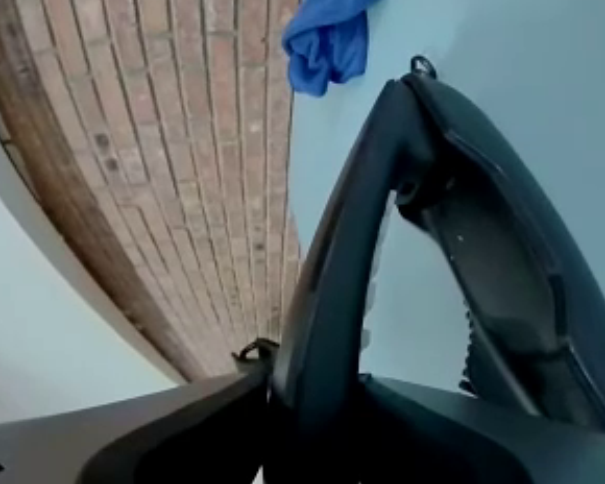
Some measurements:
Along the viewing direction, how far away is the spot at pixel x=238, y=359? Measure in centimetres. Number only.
138.4

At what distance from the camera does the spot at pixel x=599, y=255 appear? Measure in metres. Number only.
0.092

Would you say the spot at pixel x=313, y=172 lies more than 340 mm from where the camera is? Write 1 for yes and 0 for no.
1

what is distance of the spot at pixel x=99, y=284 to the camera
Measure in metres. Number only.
1.060

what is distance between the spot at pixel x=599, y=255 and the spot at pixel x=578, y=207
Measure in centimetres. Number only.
2.1

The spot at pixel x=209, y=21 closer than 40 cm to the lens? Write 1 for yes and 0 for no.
0

